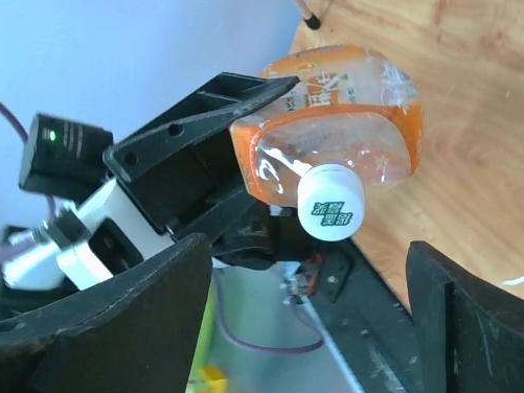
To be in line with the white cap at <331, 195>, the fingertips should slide 8 mm to the right.
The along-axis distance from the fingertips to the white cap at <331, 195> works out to 43 mm.
